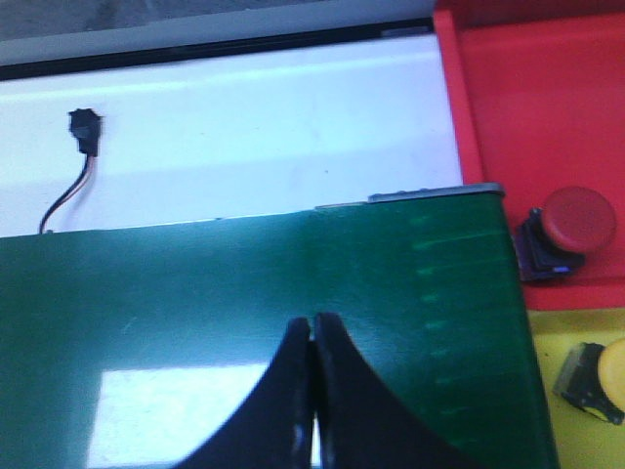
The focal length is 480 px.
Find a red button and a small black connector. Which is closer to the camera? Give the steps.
Red button: at (578, 217), depth ≈ 26.1 cm
Small black connector: at (85, 124), depth ≈ 39.7 cm
Comparison: 26.1 < 39.7
Closer: red button
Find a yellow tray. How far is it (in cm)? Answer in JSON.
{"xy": [589, 442], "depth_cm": 29.3}
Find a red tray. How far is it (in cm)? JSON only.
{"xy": [534, 68], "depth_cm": 38.2}
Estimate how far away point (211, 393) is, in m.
0.262
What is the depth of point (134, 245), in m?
0.293
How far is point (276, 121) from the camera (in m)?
0.395
